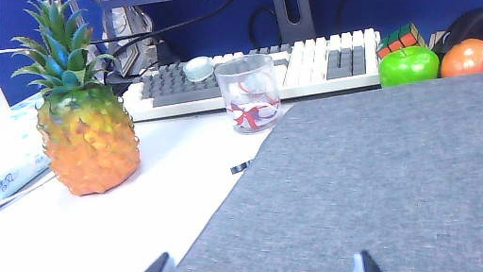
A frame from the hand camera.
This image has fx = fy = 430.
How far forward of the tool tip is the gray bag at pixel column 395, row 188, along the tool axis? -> 0.213 m
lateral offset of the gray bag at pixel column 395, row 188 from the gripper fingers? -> Right 0.082 m
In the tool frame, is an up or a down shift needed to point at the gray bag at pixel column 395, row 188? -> Down
